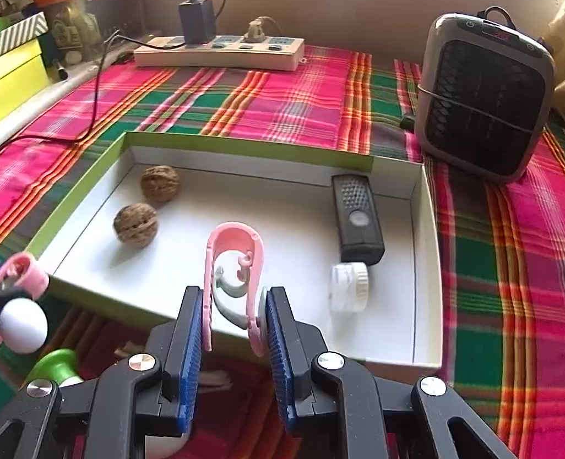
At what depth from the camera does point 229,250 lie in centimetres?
13.0

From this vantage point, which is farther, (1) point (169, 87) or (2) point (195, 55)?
(2) point (195, 55)

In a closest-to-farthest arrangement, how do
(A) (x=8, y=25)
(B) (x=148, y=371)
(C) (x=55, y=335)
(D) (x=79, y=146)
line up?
(B) (x=148, y=371) → (C) (x=55, y=335) → (D) (x=79, y=146) → (A) (x=8, y=25)

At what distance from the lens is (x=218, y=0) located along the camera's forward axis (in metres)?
0.53

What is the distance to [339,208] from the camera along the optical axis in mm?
214

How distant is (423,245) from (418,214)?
0.03 m

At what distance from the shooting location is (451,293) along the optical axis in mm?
200

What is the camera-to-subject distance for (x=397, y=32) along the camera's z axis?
47.5cm

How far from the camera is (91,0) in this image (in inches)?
16.77

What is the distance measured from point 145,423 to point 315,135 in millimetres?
286

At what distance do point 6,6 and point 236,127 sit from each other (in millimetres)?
655

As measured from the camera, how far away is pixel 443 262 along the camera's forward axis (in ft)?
0.70

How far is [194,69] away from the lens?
1.409ft

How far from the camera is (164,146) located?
259 mm

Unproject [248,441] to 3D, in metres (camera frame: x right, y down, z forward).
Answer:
(-0.013, 0.104, 0.143)

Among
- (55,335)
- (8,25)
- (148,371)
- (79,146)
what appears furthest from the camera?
(8,25)

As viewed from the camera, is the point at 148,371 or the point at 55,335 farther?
the point at 55,335

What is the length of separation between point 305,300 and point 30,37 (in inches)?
21.55

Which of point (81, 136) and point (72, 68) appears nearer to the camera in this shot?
point (81, 136)

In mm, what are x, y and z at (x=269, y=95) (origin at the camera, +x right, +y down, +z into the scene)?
(-12, -151, 363)

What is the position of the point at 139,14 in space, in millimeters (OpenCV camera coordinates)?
(-281, -447, 551)

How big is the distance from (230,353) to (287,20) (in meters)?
0.56

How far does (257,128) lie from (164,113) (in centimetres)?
11.2
